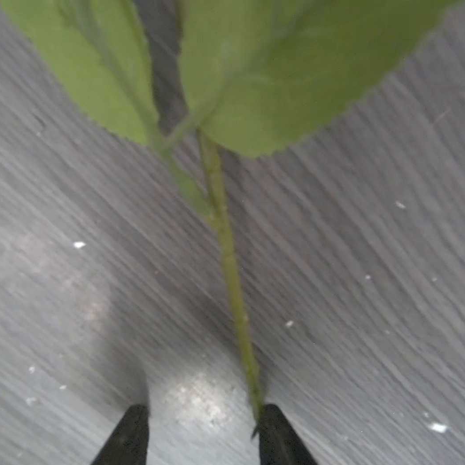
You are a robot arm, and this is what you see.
[INFO] the thin stem at (220, 209) side-to-side offset relative to the gripper: 0.7 centimetres right
[INFO] the thin stem at (220, 209) depth (from camera): 8.6 centimetres
[INFO] the thin stem at (220, 209) vertical alignment error from the tool axis, hand camera: 6.0 centimetres up
